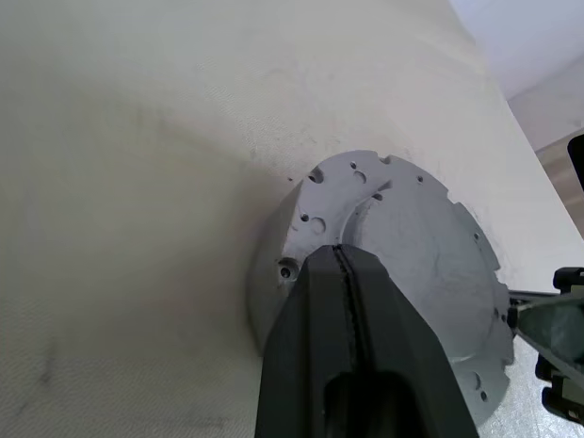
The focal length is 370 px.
[request] Guess how far the spot at x=478, y=394 is from the lens.
[a] 24.5 cm [b] 52.8 cm [c] 11.3 cm
[reply] [c] 11.3 cm
[request] How far into the scene is the spot at x=452, y=50, counting from the camera?
[a] 21.6 cm [b] 86.1 cm [c] 43.1 cm
[reply] [c] 43.1 cm
[request] Would the spot at x=159, y=223 be more than 5 cm from the camera in this shot?
[a] Yes [b] No
[reply] [a] Yes
[request] Need depth of the spot at x=378, y=135 from the camera.
[a] 22.6 cm [b] 14.5 cm
[reply] [a] 22.6 cm
[request] The spot at x=378, y=135 and the spot at x=452, y=50: distance?
[a] 125.9 cm [b] 60.1 cm [c] 28.7 cm
[reply] [c] 28.7 cm
[request] What is the Euclidean distance between the spot at x=478, y=394 and the spot at x=442, y=286?
[a] 3.5 cm [b] 7.3 cm
[reply] [a] 3.5 cm
